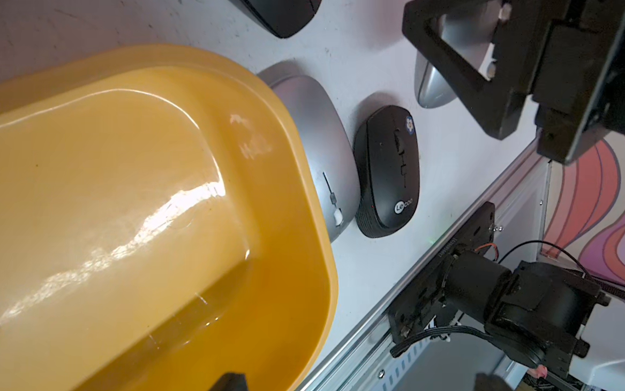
- What's the z-distance of pixel (380, 177) from the camera?
- Approx. 250 millimetres
- What's the z-distance of pixel (256, 20) from the camera?
- Approx. 173 millimetres
- What's the z-distance of pixel (321, 142) from the camera?
- Approx. 220 millimetres
- What's the z-distance of pixel (359, 359) from the camera?
- Approx. 344 millimetres
- What's the z-distance of pixel (40, 239) from the camera?
- Approx. 159 millimetres
- What's the z-distance of pixel (57, 327) from the camera?
- Approx. 172 millimetres
